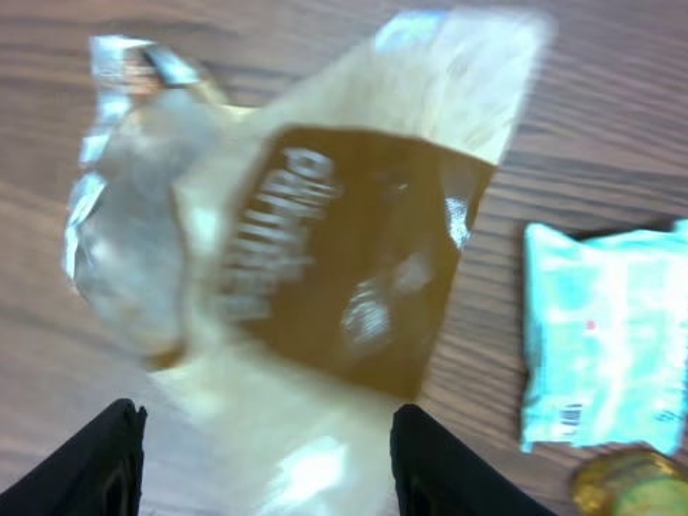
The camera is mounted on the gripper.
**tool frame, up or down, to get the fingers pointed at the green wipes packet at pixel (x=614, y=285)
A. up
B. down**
B

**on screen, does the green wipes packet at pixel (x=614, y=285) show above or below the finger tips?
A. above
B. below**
A

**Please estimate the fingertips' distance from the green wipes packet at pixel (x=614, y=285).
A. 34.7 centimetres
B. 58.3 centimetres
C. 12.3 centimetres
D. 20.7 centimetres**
D

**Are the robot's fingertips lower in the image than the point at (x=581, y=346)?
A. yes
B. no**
A

